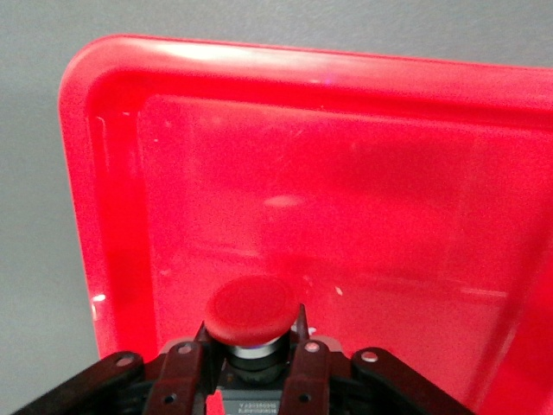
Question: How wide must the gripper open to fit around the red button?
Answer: 1.4 in

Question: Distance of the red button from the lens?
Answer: 5.1 in

